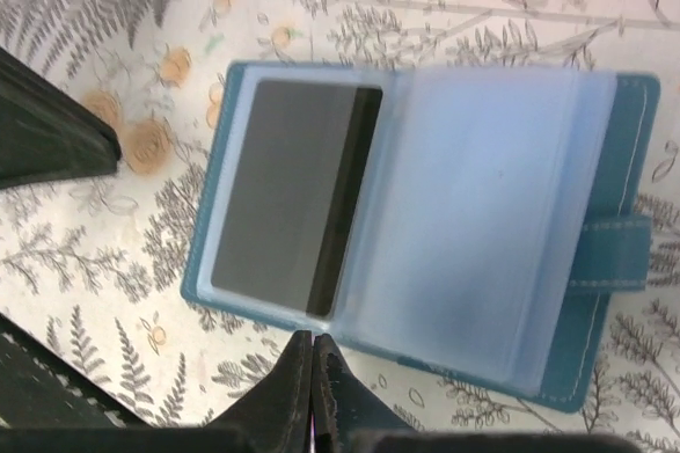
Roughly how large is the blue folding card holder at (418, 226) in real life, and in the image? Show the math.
True span ~ 15.9 cm
Edge pixels: (210, 158), (647, 252)
Apparent span = sqrt((647 - 210)**2 + (252 - 158)**2) = 447 px
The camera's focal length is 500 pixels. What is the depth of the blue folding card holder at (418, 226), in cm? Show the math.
Depth = focal length * true span / apparent span = 500 * 15.9 / 447 = 17.8 cm
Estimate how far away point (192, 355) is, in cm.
21.7
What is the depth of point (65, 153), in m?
0.157
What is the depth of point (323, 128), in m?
0.186
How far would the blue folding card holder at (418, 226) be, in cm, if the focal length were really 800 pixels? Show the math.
Depth = focal length * true span / apparent span = 800 * 15.9 / 447 = 28.5 cm
